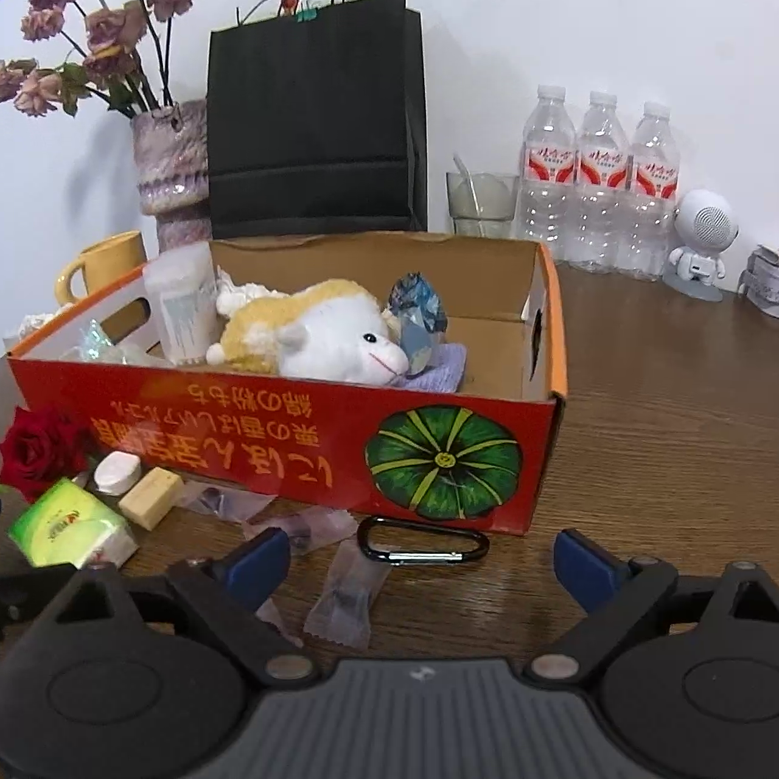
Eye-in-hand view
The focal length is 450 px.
(1) the depth at the purple cloth at pixel (445, 373)? Round it. Answer in a sentence.
Solution: I'd say 0.27 metres.
(2) Please, the length of the black carabiner? Round it. Tell me briefly.
Solution: Best guess, 0.05 metres.
(3) What's the range from the camera to the box at pixel (461, 459)? Round it. Tell me briefly.
Solution: 0.17 metres.
(4) Distance of the black carabiner from the lens? Round it. Answer in a sentence.
Solution: I'd estimate 0.18 metres.
